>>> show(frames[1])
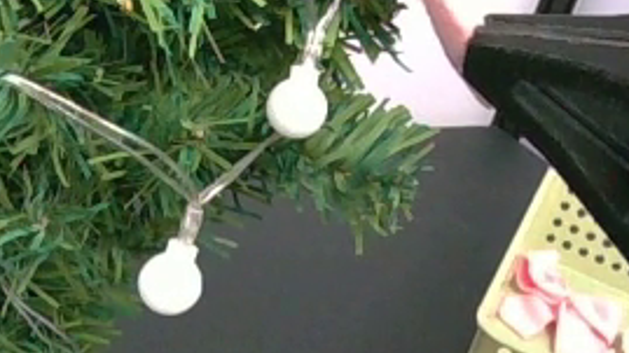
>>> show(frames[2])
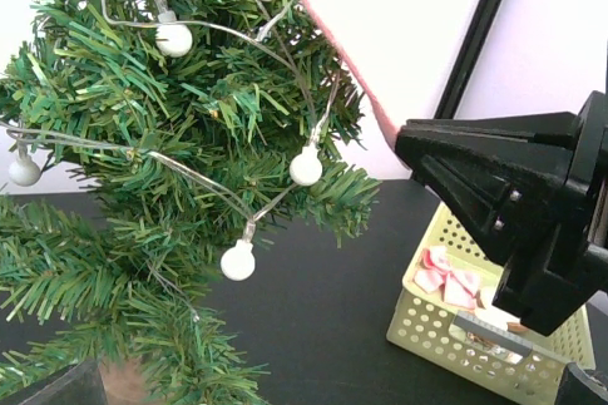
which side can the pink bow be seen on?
Right.

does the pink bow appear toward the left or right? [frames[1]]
Right.

